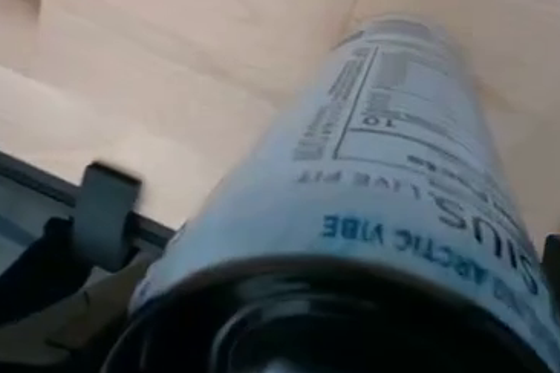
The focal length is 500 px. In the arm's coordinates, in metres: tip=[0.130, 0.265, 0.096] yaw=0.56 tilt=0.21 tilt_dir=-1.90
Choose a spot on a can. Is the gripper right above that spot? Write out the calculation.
Can: at (343, 306)
Spot straight below the gripper: (405, 93)
Error right in the image ≈ -0.002 m
Error up in the image ≈ 0.023 m (as if seen from straight overhead; perspective puts the point's pixel below the landing spot)
Image right, in the arm's axes = (cos(yaw), sin(yaw)) = (cos(0.56), sin(0.56)) = (0.847, 0.531)
Image up, in the arm's axes = (-sin(yaw), cos(yaw)) = (-0.531, 0.847)
Move = error right * image right + error up * image up = -0.002 * (0.847, 0.531) + 0.023 * (-0.531, 0.847) = (-0.014, 0.018) m
Goal = tip + move = (0.130, 0.265) + (-0.014, 0.018) = (0.116, 0.283) m
Length of the move = sqrt((-0.014)^2 + 0.018^2) = 0.023 m
Lined up (within 0.02 m)? 0.023 >= 0.02, so no
